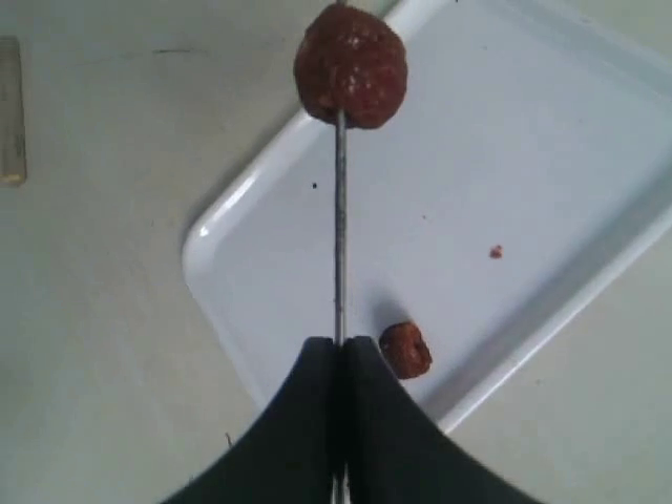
How much distance lies between the white tray at pixel <547, 156> and the surface at <540, 226>, point to point in centimeters? Leave out the unit. -> 3.6
How much distance lies between the surface at <537, 395> and the surface at <631, 189>, point to point in centimeters? Leave out the unit. -> 10.1
How much distance lies between the surface at <545, 202> and the surface at <301, 119>, point to point in centimeters? Leave out the unit. -> 15.2
How much distance lies between the surface at <406, 185> and the surface at <443, 33>, point to point in centimeters? Leave out the unit. -> 9.5
Is the surface at <545, 202> set back farther from the camera than the surface at <443, 33>? Answer yes or no. -> No
Estimate the distance between the camera and the white tray at pixel <547, 156>. Use centimeters. Leave out the unit. -> 25.4
